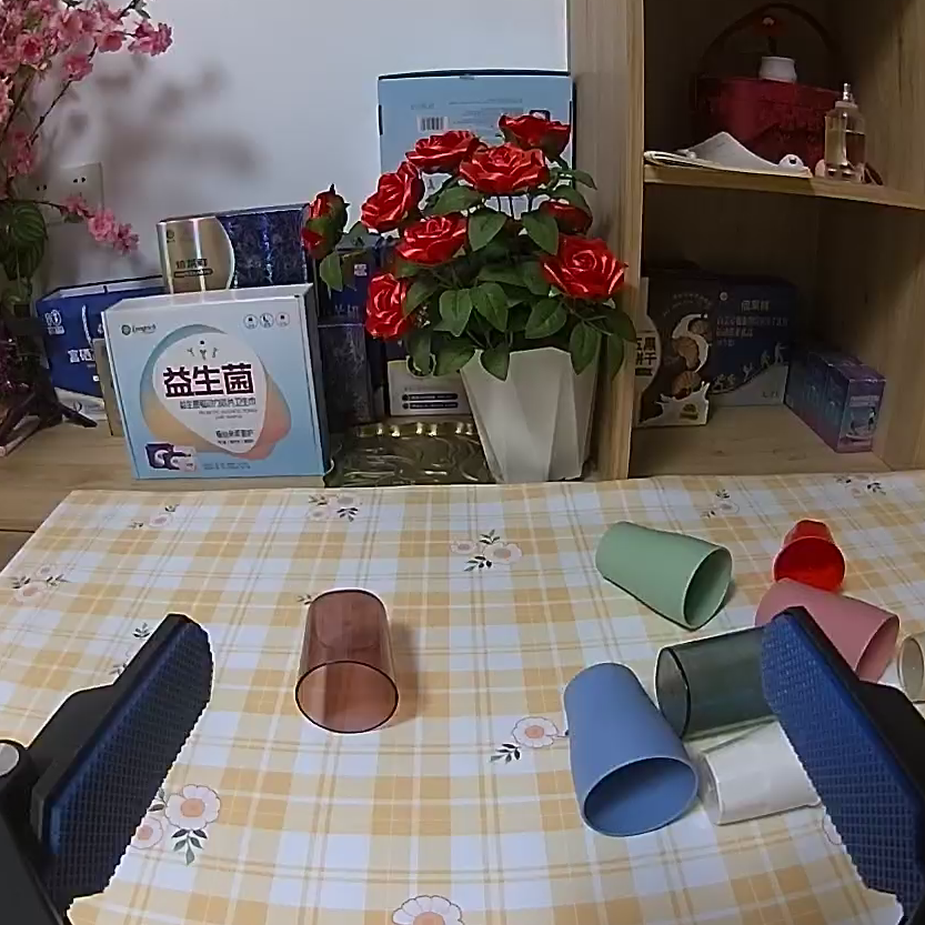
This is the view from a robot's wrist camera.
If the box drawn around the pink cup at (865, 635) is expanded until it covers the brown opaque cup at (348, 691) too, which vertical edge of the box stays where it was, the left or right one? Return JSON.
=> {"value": "right"}
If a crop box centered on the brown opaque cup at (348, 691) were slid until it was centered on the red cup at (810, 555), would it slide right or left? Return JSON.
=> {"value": "right"}
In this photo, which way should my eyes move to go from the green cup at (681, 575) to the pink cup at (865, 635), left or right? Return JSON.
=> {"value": "right"}
